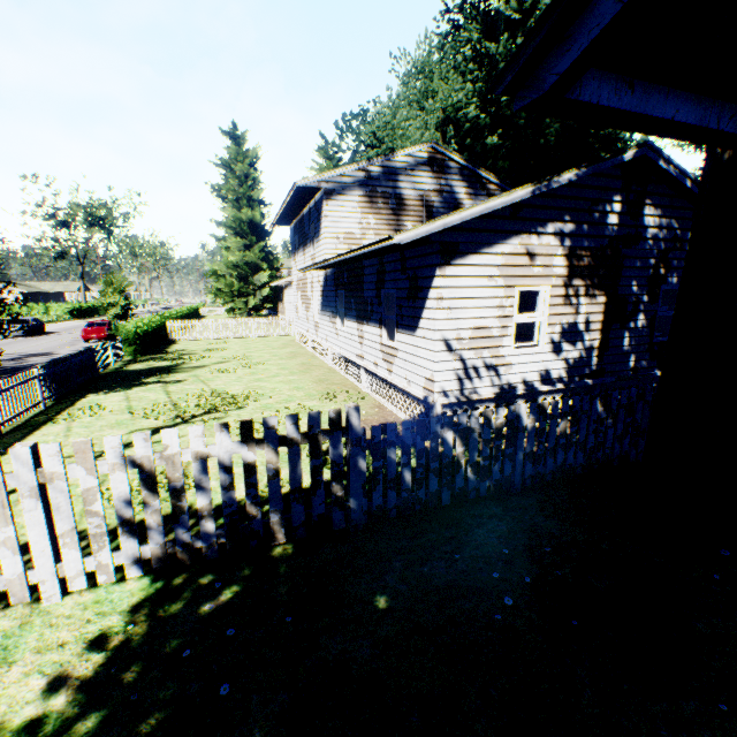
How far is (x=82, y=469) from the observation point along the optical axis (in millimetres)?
4172

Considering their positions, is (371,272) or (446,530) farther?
(371,272)

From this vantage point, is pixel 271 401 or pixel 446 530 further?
pixel 271 401

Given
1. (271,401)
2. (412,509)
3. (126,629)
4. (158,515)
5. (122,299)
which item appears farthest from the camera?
(122,299)

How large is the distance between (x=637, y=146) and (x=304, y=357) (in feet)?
53.2

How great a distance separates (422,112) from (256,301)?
25.3 meters

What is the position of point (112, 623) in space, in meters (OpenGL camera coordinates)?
(-2.82, -2.80, -4.05)

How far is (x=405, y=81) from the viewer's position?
29.3m

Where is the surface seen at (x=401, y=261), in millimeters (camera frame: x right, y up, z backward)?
(840, 2726, -9430)

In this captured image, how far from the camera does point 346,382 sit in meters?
14.7

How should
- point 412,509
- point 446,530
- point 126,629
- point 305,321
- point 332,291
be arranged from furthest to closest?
point 305,321 > point 332,291 > point 412,509 > point 446,530 > point 126,629

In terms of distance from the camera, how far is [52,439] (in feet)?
30.5

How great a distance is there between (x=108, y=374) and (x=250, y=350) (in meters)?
8.00

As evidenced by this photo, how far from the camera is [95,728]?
3072 mm

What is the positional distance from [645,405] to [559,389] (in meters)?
2.53

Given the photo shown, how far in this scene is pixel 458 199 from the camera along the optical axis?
1853 centimetres

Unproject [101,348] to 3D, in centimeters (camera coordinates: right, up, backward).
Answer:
(-1259, 95, -1741)

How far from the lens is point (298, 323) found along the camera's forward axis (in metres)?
25.3

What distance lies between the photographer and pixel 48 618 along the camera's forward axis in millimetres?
4121

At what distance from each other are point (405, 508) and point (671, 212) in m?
10.7

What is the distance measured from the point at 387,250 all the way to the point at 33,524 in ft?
26.7

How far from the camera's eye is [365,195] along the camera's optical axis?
16922 mm
